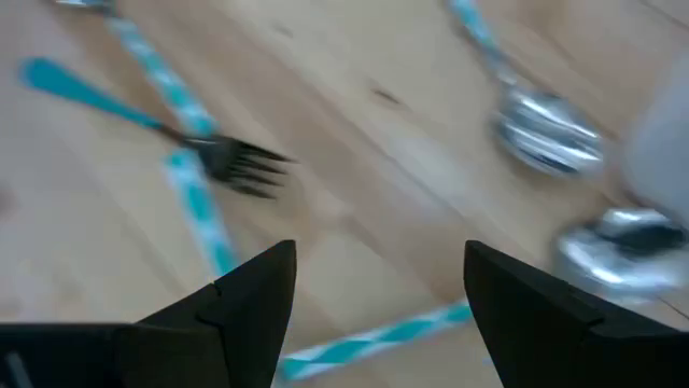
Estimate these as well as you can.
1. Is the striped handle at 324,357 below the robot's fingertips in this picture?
yes
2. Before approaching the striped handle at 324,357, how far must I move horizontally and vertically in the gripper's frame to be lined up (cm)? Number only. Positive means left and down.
[2.2, 6.6]
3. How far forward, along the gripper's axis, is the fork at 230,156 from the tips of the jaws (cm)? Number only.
8.5
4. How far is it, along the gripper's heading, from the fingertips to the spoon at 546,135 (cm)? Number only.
5.9
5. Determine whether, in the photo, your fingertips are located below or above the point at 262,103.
below
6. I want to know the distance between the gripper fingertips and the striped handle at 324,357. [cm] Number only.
7.4
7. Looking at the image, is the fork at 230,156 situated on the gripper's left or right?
left
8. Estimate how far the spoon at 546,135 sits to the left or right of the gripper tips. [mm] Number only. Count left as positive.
-77
